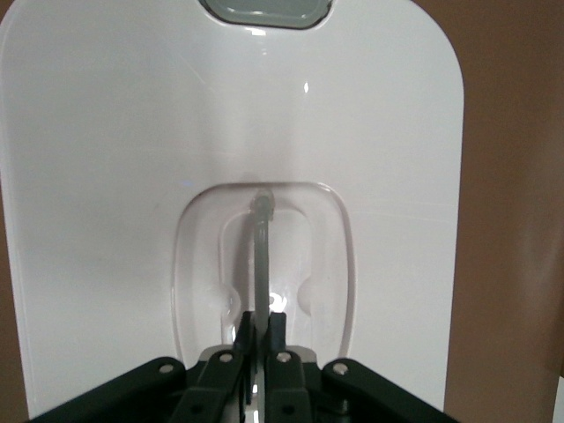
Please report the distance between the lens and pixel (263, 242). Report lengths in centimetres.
16.4 cm.
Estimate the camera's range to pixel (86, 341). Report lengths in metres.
0.163 m.
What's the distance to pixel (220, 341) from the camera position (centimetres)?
17.6 cm.
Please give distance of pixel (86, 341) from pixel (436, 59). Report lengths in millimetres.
229 mm.
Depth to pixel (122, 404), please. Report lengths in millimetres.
95 mm.
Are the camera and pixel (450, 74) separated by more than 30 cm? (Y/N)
N.
